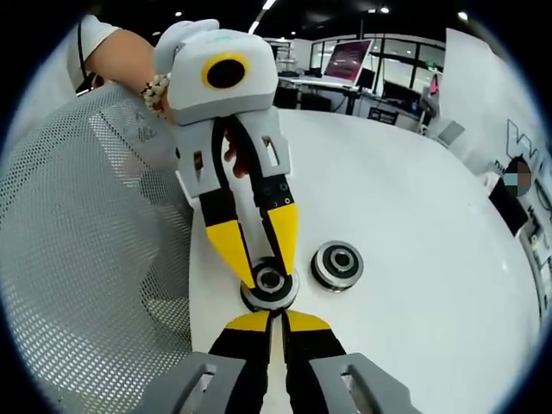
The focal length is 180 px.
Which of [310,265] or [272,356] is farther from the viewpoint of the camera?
[310,265]

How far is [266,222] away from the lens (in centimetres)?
12.7

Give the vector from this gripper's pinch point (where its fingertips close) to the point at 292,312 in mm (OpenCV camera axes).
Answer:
(5, -4, -21)

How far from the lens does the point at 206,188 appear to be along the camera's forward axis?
0.371ft

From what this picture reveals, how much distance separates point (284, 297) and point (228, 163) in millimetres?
210

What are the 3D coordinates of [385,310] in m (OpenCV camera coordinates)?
(0.094, 0.079, 0.125)

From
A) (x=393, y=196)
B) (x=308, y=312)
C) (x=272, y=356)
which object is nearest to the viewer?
(x=272, y=356)

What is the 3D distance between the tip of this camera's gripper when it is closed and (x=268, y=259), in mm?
36

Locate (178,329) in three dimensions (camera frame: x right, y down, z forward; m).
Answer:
(-0.077, 0.086, 0.109)

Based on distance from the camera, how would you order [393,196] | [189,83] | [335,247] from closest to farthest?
[189,83] → [335,247] → [393,196]

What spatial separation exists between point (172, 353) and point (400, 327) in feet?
0.62

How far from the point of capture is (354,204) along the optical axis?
8.36 inches

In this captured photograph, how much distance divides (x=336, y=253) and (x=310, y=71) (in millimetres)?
5428

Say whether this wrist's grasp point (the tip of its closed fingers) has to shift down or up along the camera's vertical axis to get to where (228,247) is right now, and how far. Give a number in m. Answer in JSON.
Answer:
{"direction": "up", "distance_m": 0.045}

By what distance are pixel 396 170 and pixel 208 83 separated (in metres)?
0.35

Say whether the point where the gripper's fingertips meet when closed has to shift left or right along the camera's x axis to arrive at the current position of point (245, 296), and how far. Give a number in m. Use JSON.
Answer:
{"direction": "left", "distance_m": 0.026}

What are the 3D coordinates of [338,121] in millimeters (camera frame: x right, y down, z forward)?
(186, -305, 477)

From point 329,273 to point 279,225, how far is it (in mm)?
55

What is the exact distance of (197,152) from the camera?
0.376 feet

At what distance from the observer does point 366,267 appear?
0.506ft

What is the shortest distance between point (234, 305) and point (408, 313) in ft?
0.51

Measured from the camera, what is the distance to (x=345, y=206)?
20.8cm

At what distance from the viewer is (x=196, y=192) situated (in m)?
0.11

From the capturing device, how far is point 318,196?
0.22m

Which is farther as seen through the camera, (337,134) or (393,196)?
(337,134)

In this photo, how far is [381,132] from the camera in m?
0.47

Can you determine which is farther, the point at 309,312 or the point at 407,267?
the point at 407,267
